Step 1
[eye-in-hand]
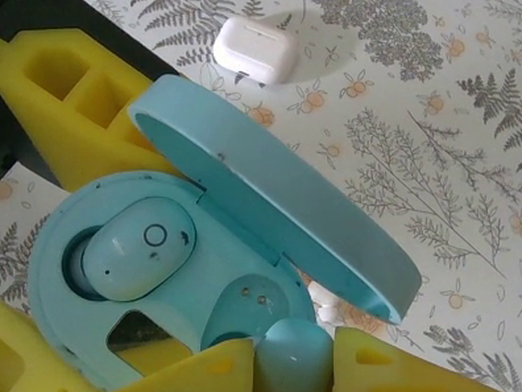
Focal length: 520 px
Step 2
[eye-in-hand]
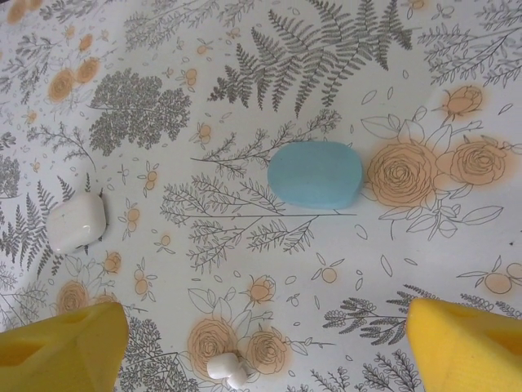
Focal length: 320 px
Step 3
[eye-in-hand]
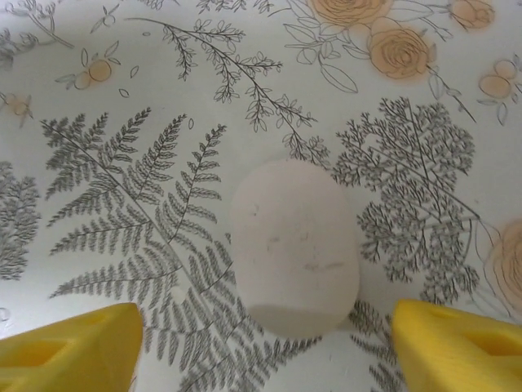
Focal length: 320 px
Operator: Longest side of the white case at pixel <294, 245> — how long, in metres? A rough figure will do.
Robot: 0.07
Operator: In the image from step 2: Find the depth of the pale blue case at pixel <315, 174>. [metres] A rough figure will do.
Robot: 0.19
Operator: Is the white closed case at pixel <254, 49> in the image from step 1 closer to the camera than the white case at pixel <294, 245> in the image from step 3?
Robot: Nope.
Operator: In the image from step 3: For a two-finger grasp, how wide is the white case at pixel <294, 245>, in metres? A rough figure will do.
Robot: 0.05
